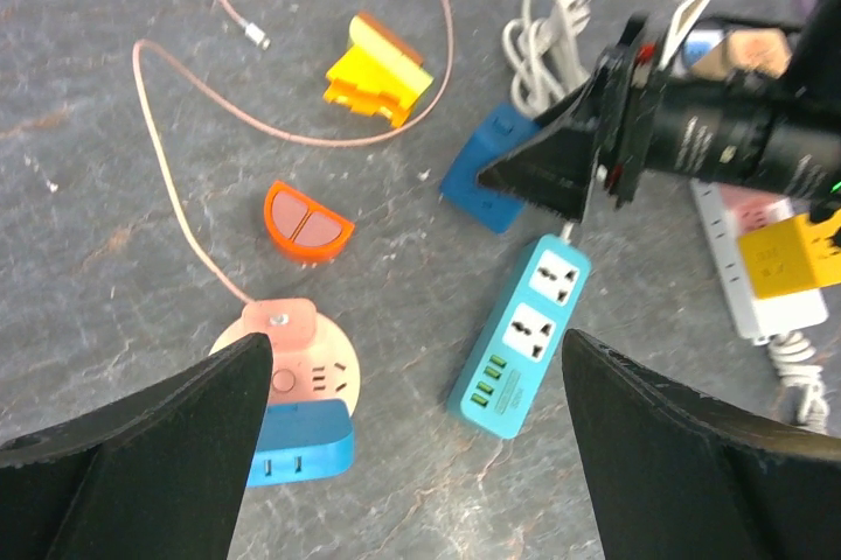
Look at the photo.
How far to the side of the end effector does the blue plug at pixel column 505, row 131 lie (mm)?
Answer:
right 64 millimetres
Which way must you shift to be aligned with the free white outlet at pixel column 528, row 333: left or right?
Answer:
right
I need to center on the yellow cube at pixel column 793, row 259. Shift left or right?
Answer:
right
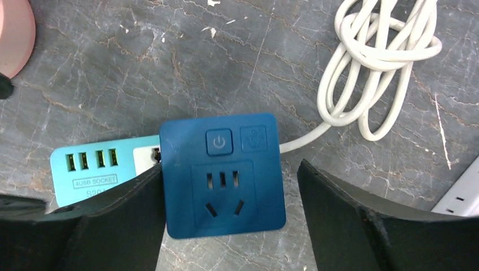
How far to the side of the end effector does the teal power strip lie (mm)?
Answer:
left 105 millimetres
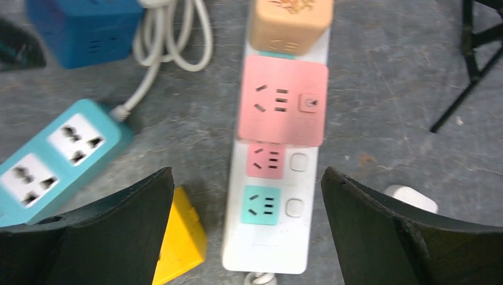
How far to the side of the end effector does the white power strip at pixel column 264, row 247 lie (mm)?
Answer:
right 15 millimetres
